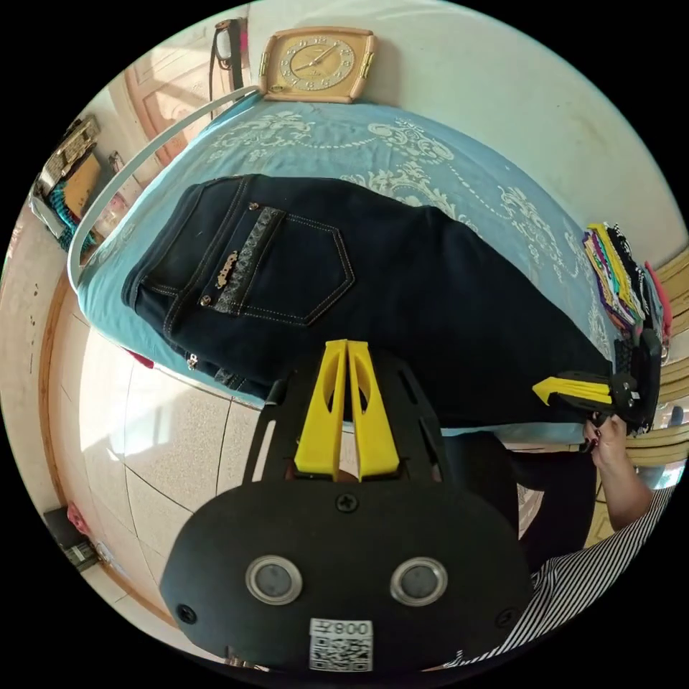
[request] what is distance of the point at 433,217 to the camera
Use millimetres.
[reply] 337 millimetres
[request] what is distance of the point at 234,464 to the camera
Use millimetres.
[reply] 934 millimetres
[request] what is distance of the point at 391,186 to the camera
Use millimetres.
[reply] 414 millimetres
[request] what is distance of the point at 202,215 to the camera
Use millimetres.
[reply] 264 millimetres
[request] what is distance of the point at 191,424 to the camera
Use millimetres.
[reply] 932 millimetres
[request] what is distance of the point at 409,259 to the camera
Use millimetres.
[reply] 330 millimetres
